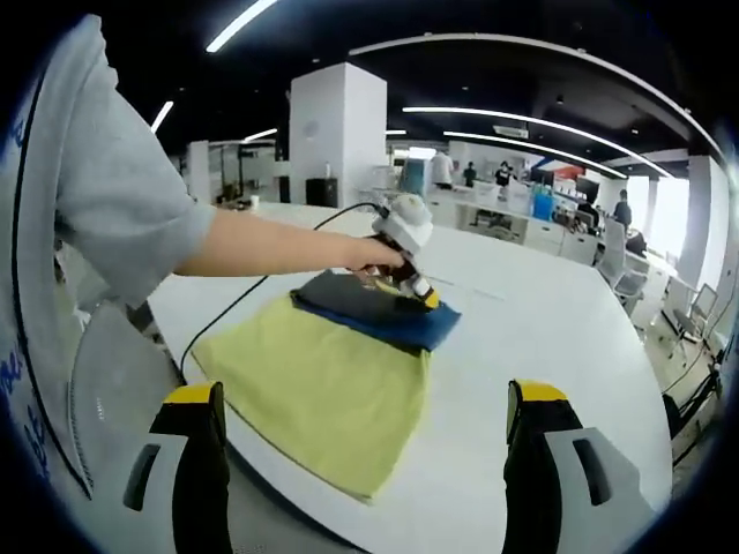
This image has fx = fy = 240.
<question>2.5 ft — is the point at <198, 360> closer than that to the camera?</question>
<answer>yes</answer>
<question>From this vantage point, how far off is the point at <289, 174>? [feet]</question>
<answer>11.0</answer>
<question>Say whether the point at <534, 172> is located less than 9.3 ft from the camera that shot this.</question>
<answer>no</answer>
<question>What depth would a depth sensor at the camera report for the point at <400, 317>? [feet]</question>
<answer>1.5</answer>
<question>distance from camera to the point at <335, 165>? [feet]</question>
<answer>9.5</answer>
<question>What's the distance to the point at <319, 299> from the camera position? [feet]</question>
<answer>1.6</answer>
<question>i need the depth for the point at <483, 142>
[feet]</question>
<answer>18.2</answer>
